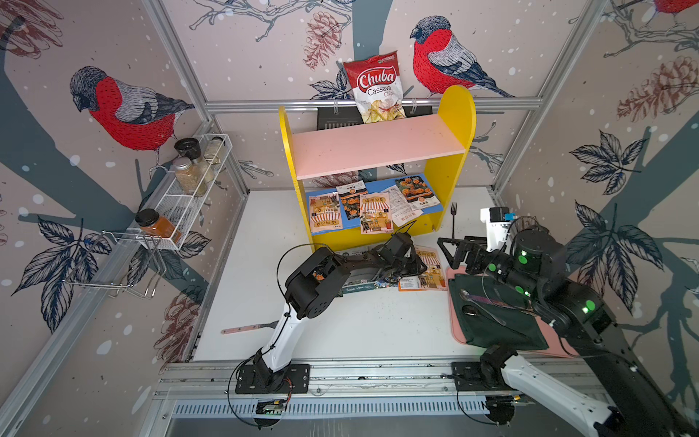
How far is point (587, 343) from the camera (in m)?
0.40
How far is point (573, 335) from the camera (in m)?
0.41
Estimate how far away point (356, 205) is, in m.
0.98
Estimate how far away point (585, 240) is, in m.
0.80
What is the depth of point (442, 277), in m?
0.94
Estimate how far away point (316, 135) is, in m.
0.82
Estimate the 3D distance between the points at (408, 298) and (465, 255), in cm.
41.6
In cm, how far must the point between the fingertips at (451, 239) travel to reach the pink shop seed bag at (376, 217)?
34.6
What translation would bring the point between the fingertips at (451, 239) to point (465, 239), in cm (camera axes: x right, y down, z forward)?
4.2, 0.2, 2.1
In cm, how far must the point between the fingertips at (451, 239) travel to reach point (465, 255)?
9.1
